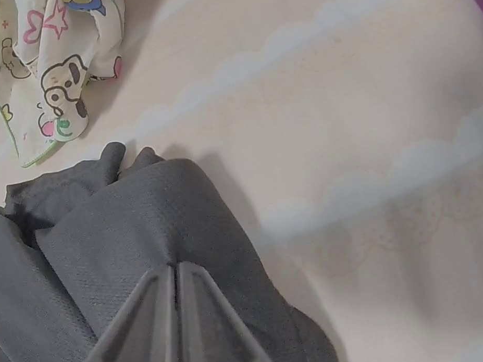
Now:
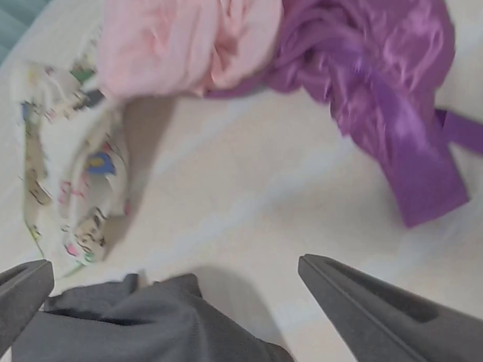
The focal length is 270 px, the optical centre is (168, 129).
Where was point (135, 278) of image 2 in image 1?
[118, 151]
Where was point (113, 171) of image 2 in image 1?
[102, 10]
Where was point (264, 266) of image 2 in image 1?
[315, 121]
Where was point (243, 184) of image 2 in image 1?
[282, 15]
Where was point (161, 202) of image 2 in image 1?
[164, 54]
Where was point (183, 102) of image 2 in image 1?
out of view
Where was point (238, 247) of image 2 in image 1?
[274, 96]
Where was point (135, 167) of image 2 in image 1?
[132, 22]
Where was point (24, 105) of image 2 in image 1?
out of view
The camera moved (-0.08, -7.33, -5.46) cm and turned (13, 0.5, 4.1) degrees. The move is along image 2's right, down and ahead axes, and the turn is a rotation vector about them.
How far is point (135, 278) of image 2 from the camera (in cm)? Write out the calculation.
Match in image 1: (118, 151)
Lens distortion: too large to triangulate
Estimated depth ≈ 20.4 cm
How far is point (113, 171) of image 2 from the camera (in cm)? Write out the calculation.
Match in image 1: (102, 10)
Lens distortion: too large to triangulate
Estimated depth ≈ 23.5 cm
